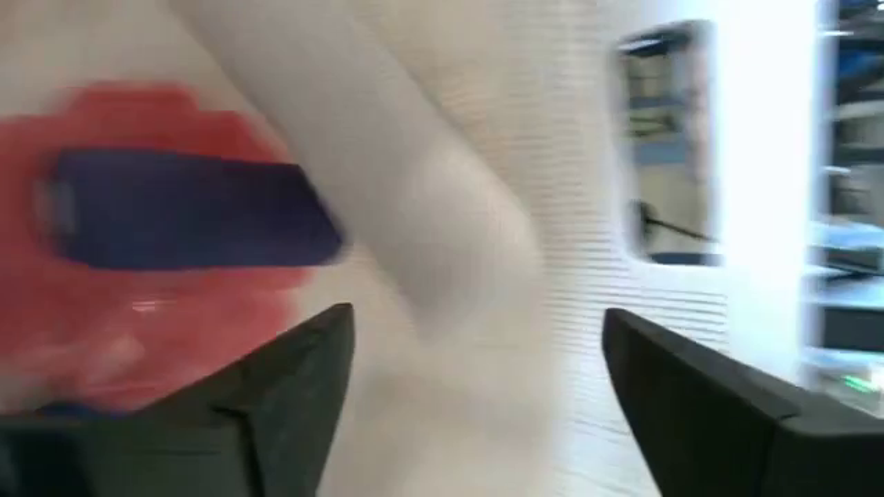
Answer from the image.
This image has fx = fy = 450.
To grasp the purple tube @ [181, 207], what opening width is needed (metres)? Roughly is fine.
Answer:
around 0.04m
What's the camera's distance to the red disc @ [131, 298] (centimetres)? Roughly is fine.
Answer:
around 15cm
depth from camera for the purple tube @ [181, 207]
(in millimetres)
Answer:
around 143mm
